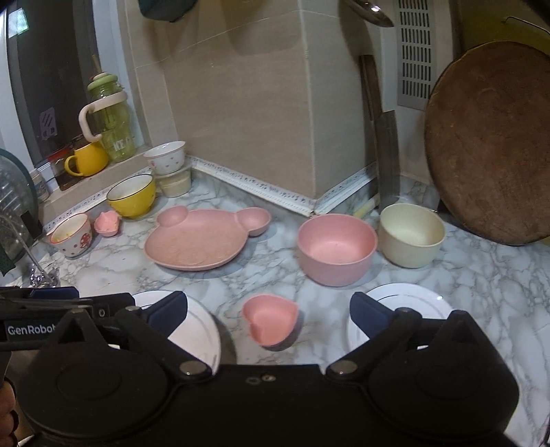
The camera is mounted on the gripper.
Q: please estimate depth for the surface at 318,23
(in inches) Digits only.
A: 9.9
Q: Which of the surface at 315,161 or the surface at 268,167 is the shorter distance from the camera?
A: surface at 315,161
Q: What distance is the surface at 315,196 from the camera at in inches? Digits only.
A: 15.5
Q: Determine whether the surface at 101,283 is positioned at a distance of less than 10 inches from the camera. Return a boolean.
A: false
